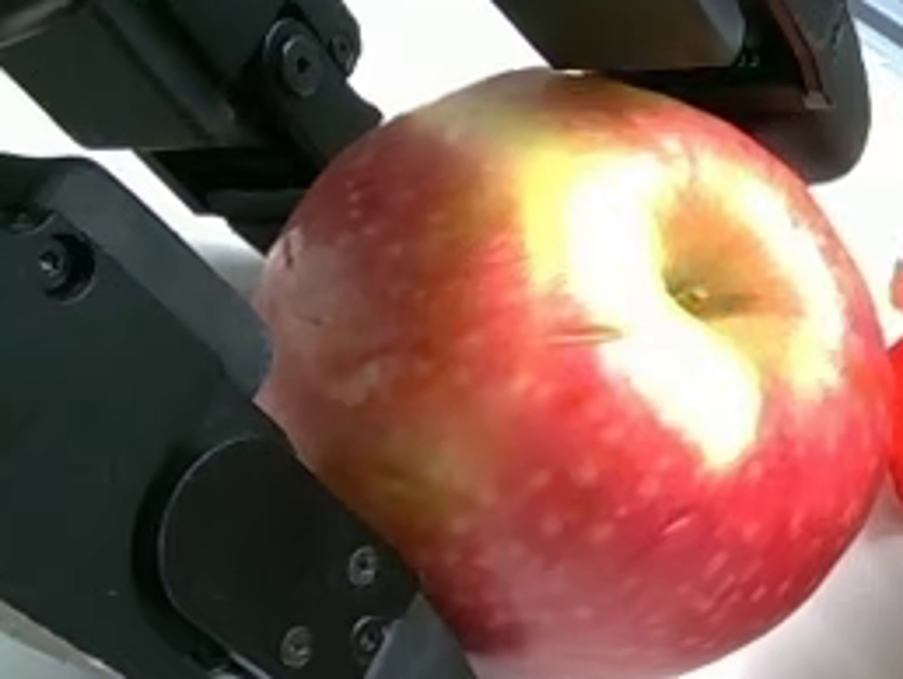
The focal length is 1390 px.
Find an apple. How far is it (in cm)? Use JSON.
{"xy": [593, 376], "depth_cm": 12.8}
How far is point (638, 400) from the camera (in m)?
0.13
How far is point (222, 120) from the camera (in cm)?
15.8
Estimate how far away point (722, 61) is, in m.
0.15
